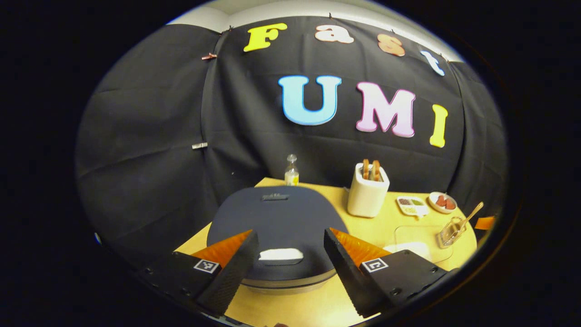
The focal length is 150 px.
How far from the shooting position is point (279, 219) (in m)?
0.223

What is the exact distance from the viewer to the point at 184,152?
671mm

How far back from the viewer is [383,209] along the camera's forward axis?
1.621 ft

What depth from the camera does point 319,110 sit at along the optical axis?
0.678 meters

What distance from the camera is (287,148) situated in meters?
0.764

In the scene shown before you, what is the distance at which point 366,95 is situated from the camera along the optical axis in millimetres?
591

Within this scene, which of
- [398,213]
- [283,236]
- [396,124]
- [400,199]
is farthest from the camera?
[396,124]

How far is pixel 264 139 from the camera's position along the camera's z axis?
30.26 inches

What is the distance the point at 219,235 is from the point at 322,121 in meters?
0.693

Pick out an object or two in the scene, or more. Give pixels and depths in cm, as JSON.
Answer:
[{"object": "rice cooker", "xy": [277, 218], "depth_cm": 22.5}]

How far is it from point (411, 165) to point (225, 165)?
3.727ft

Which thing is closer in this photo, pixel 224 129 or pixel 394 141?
pixel 394 141

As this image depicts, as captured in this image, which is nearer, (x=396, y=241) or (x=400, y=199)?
(x=396, y=241)

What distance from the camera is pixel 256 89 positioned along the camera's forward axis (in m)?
0.716

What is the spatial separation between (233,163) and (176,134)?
418 millimetres

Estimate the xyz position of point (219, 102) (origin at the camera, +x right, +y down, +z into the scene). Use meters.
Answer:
(-0.454, -0.464, 0.762)

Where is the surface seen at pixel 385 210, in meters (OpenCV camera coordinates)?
(0.394, 0.207, 0.483)

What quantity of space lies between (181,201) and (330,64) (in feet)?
4.018
